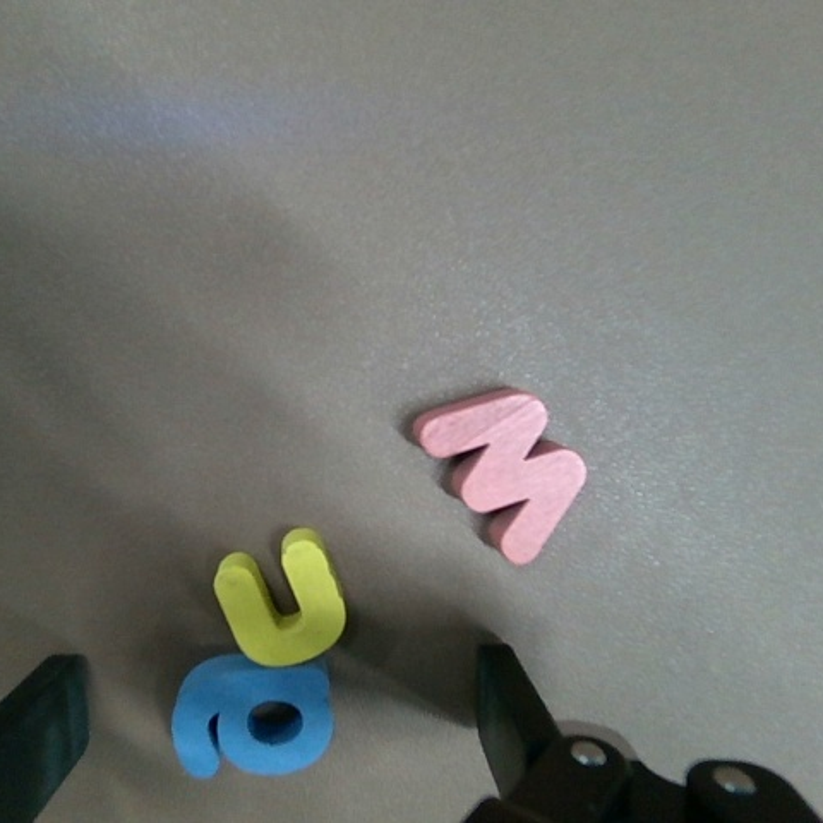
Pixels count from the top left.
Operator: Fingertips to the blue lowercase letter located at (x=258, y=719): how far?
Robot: About 23mm
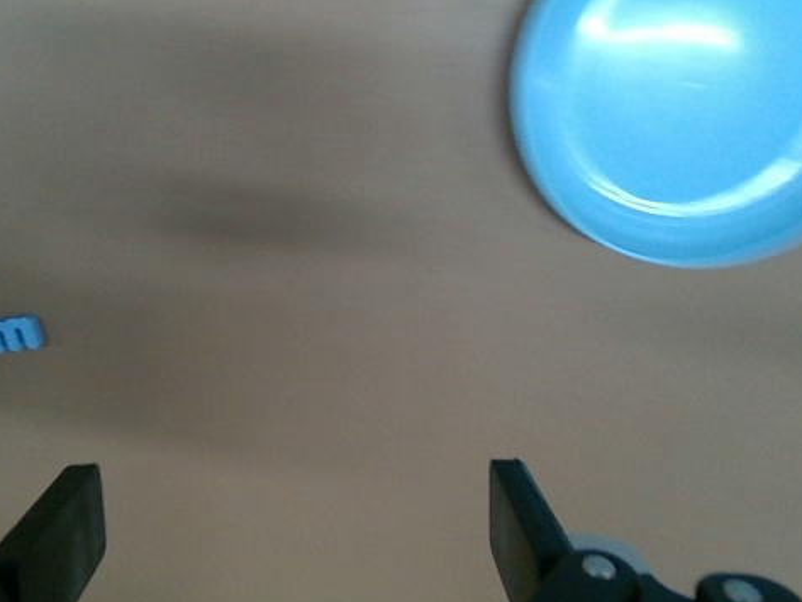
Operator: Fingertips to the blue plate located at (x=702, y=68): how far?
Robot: About 314mm
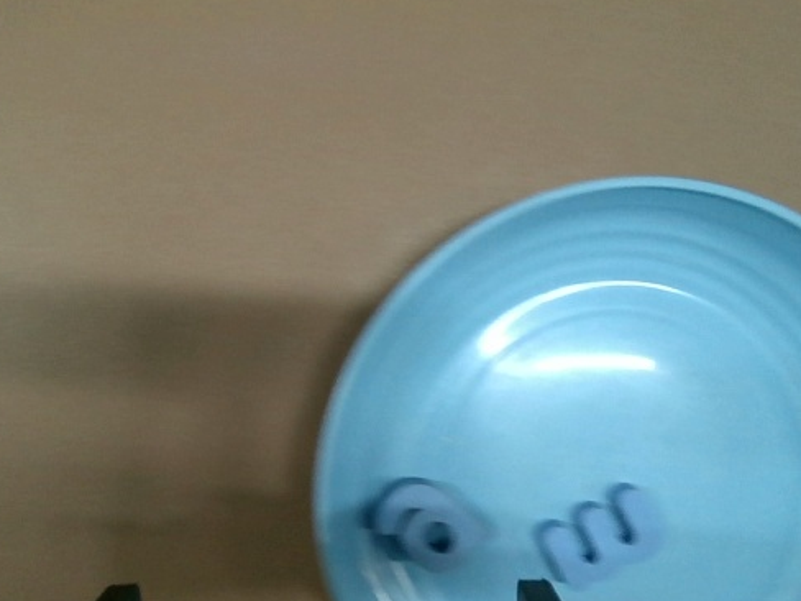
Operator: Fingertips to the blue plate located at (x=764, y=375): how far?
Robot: About 159mm
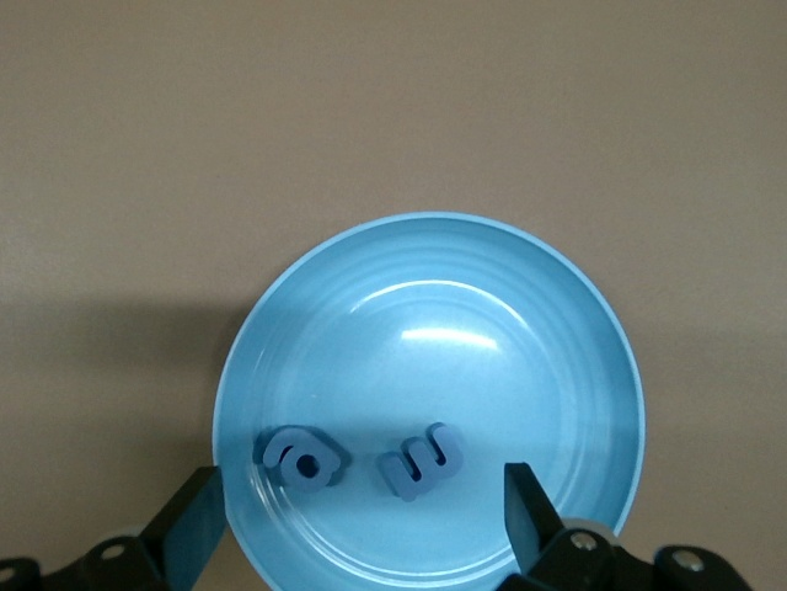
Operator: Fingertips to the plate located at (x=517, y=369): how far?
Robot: About 105mm
